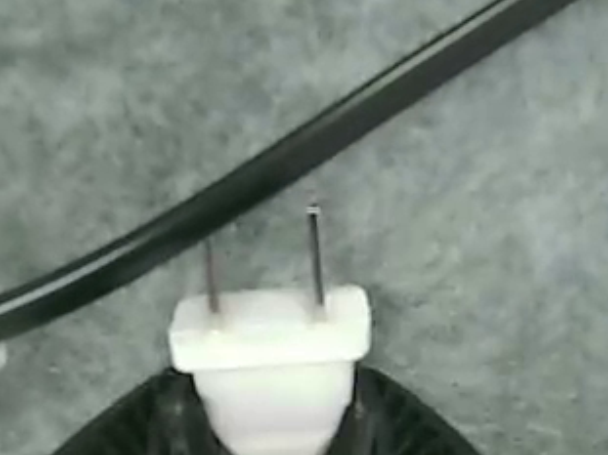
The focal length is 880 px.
What's the camera depth reading for the white two-prong plug at 268,348? Answer in cm.
~10.5cm.
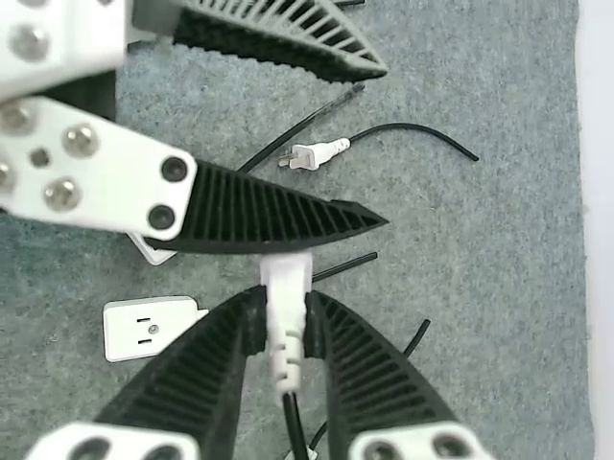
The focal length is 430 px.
What's the camera depth reading for the white two-prong plug at 286,273? Answer in cm.
~12.5cm.
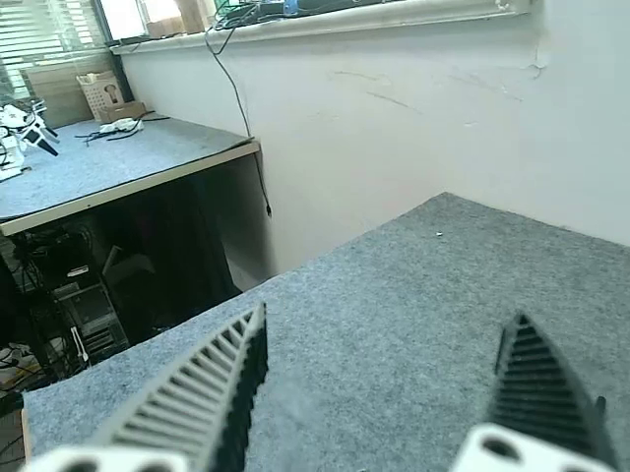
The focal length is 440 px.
What's the camera depth reading for the surface at 319,225? Answer in cm.
~106.5cm.
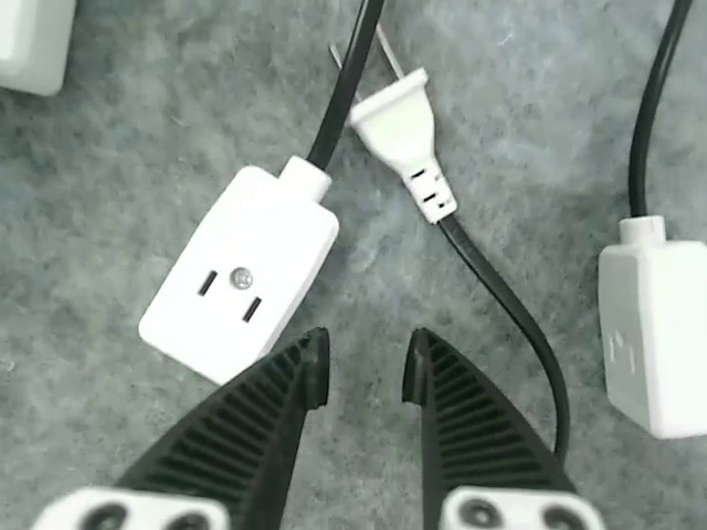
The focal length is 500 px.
What's the camera depth reading for the surface at 671,189? Answer in cm.
~15.2cm.
